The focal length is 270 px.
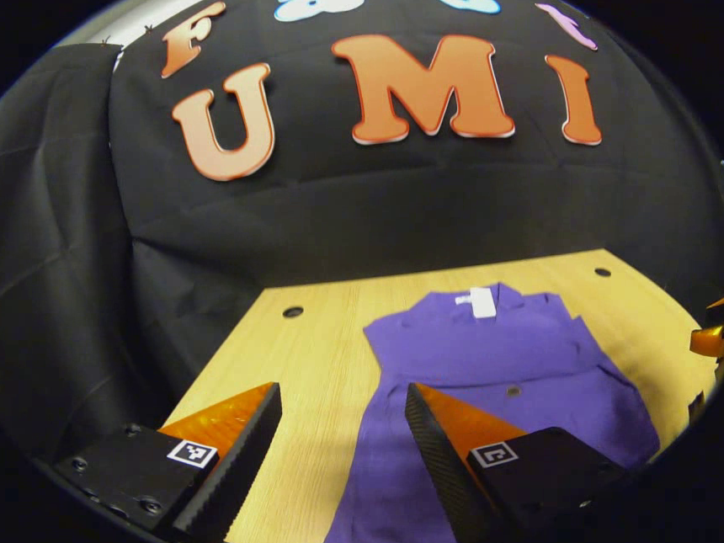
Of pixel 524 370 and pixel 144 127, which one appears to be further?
pixel 144 127

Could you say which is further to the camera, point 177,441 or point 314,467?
point 314,467

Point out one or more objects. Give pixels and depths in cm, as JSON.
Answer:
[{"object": "wooden table", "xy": [307, 359], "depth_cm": 50.4}, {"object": "purple garment", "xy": [477, 367], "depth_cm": 41.0}]

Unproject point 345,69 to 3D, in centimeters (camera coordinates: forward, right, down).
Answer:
(42.8, -2.3, -49.9)

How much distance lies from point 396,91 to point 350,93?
0.10 metres

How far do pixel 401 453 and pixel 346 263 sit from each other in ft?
1.86

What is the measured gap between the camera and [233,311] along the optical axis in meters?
0.91

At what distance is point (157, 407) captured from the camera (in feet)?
2.09

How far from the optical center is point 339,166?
57.8cm

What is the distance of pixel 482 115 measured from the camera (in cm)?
45.6

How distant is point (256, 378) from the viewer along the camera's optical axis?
0.46 metres

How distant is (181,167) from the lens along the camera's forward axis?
598 millimetres

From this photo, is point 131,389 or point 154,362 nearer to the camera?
point 131,389

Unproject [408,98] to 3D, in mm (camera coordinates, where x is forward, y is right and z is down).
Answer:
(456, 108, -414)

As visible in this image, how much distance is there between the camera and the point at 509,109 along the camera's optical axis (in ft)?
1.43

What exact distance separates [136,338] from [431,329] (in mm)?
949

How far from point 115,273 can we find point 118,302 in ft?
0.38

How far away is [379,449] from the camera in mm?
286
